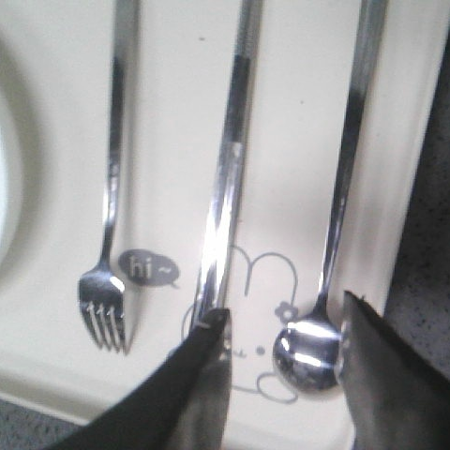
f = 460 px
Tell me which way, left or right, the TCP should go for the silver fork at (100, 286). Hmm, left.
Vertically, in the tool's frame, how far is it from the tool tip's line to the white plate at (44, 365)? That's 3.5in down, gripper frame.
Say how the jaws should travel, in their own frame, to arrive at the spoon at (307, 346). 0.3in to the right, 2.3in down and 3.1in forward from the fingertips.
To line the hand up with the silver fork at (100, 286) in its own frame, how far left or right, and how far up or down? To center the silver fork at (100, 286) on the tool axis, the gripper moves 3.5in to the left and 1.5in down.
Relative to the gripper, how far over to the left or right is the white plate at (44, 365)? Should be 5.0in to the left.
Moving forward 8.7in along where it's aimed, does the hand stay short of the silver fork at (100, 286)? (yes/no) no
